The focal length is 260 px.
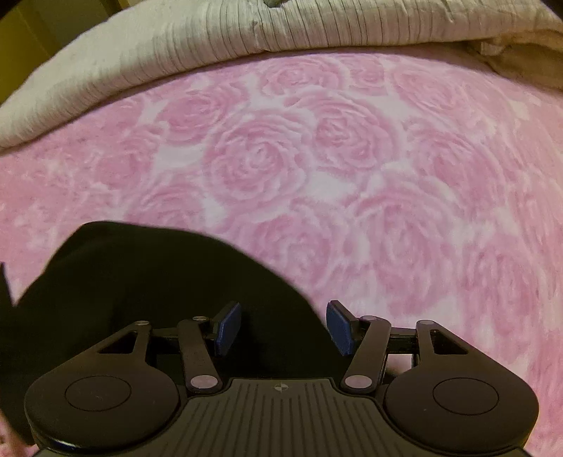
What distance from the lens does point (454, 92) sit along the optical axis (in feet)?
0.91

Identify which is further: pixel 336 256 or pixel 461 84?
pixel 461 84

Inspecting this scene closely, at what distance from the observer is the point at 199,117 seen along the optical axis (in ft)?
1.04

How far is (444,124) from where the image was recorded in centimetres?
25.7

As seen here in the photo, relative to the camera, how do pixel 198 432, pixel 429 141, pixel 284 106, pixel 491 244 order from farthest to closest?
pixel 284 106, pixel 429 141, pixel 491 244, pixel 198 432

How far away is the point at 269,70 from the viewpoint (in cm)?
33.4

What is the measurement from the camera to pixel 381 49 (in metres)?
0.33

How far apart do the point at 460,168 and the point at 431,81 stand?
0.556 feet

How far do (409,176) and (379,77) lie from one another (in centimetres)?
17.9

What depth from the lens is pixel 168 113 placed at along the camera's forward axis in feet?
1.11

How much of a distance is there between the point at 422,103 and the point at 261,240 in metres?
0.28

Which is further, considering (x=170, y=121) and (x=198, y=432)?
(x=170, y=121)

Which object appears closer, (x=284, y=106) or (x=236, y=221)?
(x=236, y=221)

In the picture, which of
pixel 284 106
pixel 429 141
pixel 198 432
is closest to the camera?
pixel 198 432

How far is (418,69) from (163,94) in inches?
16.55

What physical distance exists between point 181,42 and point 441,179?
0.42m

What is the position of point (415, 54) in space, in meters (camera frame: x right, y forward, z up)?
(0.229, 0.315, 0.324)

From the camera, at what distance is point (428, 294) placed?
195mm

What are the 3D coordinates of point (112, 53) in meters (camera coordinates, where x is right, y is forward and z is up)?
(-0.312, 0.311, 0.355)

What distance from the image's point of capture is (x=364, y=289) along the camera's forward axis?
0.677 ft

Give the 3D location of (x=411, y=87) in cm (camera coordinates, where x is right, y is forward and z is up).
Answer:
(18.3, 28.6, 22.1)

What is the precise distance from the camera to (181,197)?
0.27 meters

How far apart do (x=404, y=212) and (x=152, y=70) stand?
44.8 cm
